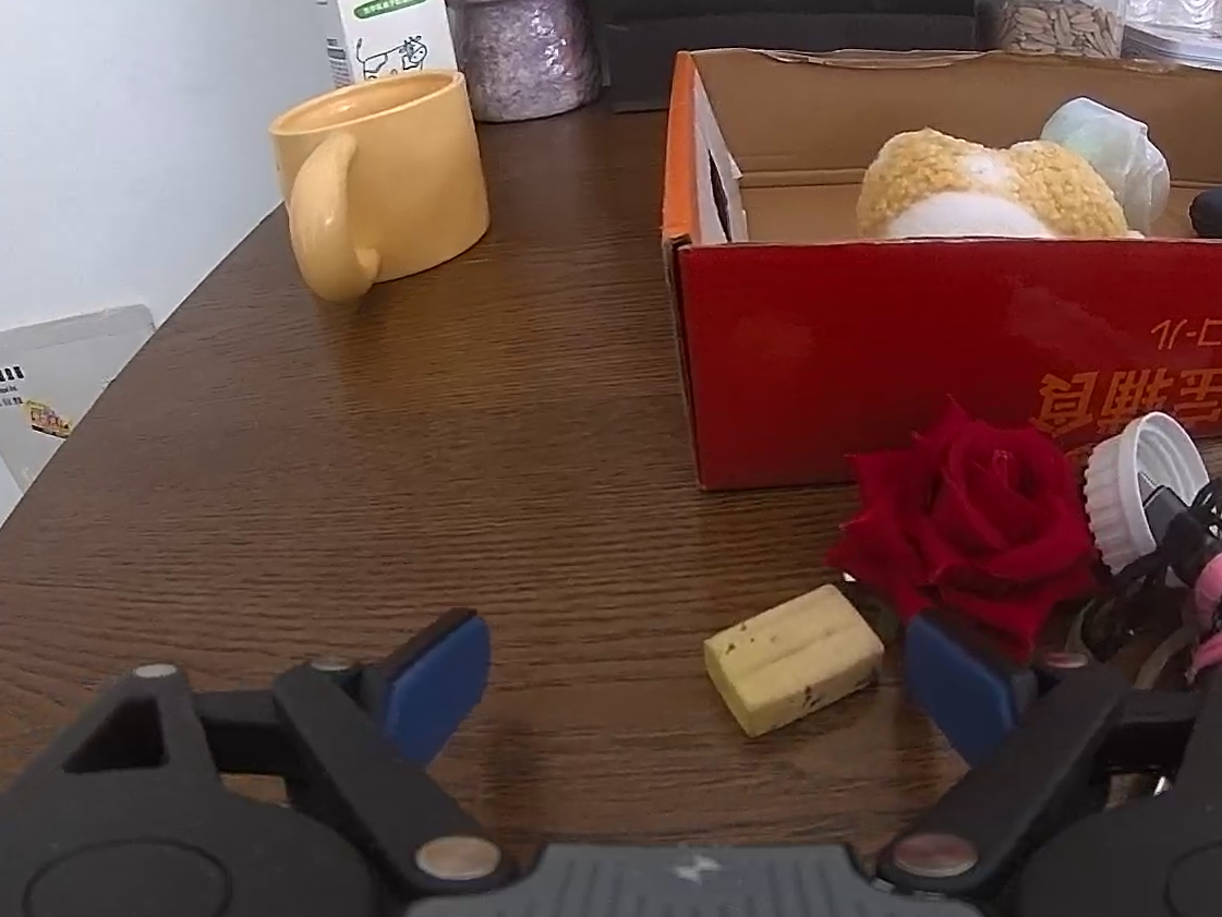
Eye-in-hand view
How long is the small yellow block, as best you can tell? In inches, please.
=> 1.3 inches.
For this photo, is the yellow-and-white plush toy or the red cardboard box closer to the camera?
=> The red cardboard box.
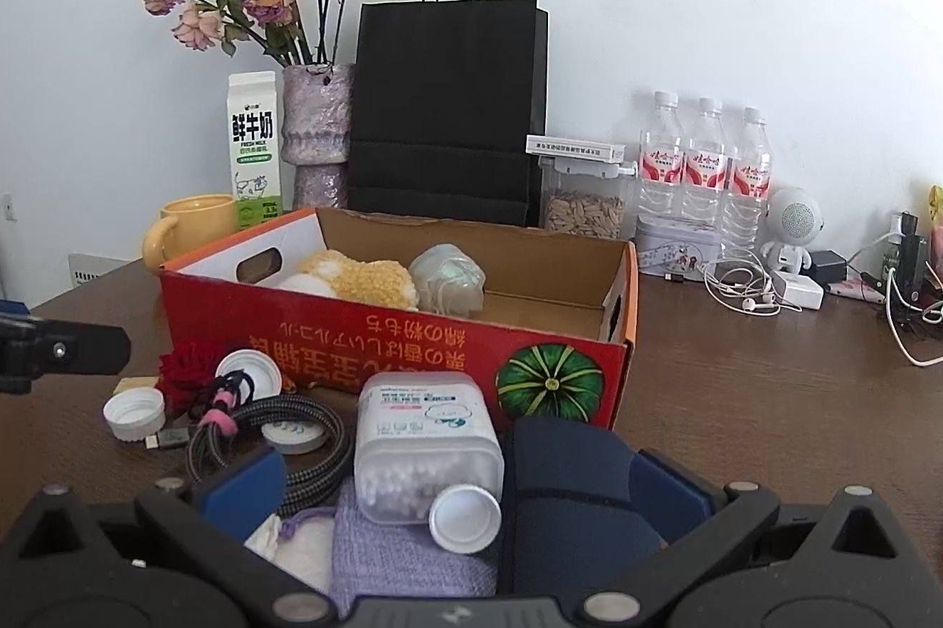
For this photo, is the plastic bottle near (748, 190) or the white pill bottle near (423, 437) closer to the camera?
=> The white pill bottle.
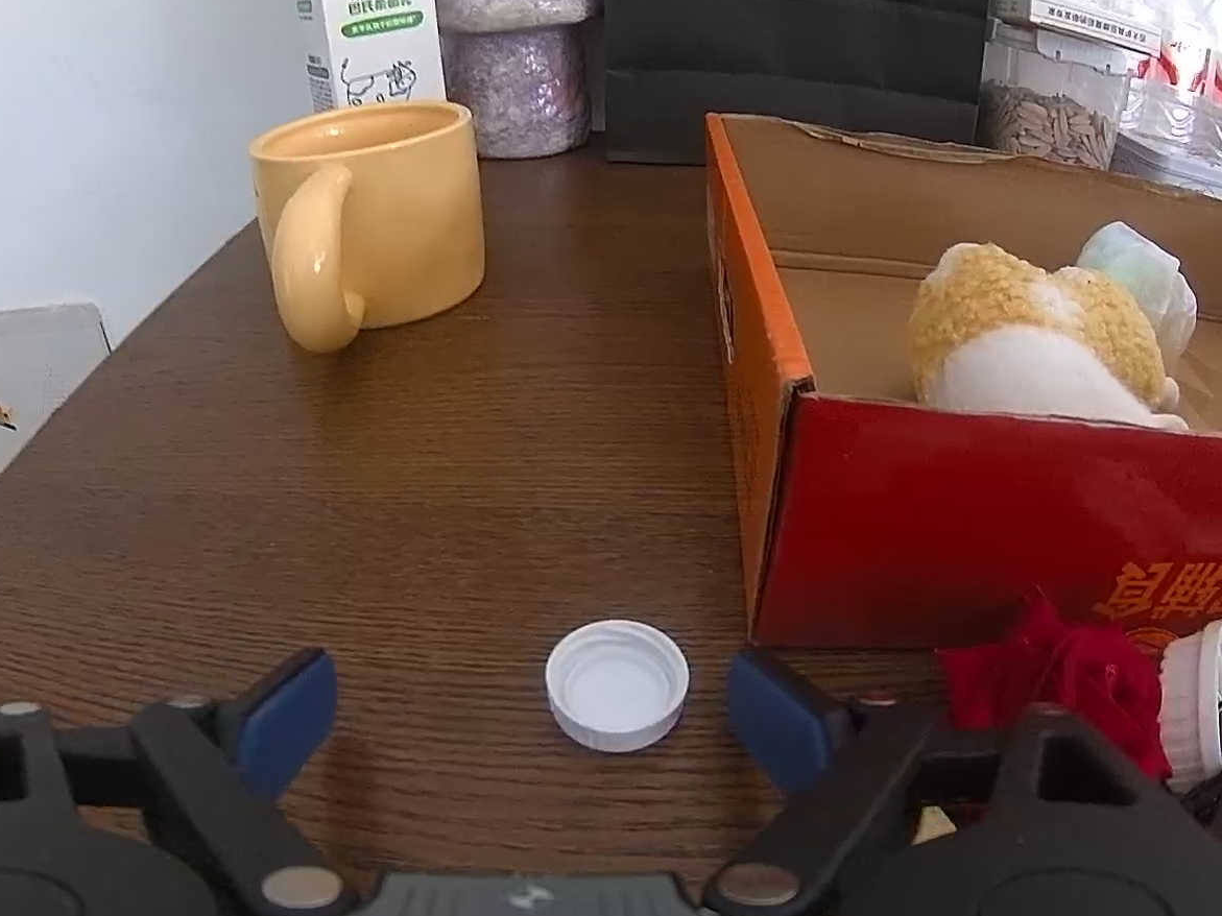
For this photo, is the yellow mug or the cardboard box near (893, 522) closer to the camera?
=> The cardboard box.
